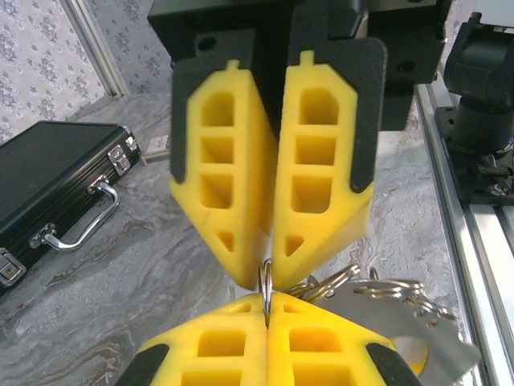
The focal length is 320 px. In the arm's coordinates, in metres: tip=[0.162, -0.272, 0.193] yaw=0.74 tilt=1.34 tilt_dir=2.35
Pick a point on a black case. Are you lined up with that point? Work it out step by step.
Black case: pixel (48, 173)
Spot straight below the gripper: (265, 312)
Gap right in the picture ≈ -0.299 m
Gap up in the picture ≈ 0.277 m
Picture right, in the arm's axes = (cos(yaw), sin(yaw)) = (cos(0.74), sin(0.74)) = (0.738, 0.674)
Picture up, in the arm's axes = (-sin(yaw), cos(yaw)) = (-0.674, 0.738)
Move = gap right · picture right + gap up · picture up = -0.299 · (0.738, 0.674) + 0.277 · (-0.674, 0.738) = (-0.407, 0.003) m
Target = tip + move = (0.162, -0.272) + (-0.407, 0.003) = (-0.245, -0.269) m
Distance to move = √((-0.407)² + 0.003²) = 0.407 m
Lined up (within 0.02 m)? 0.407 ≥ 0.02, so no
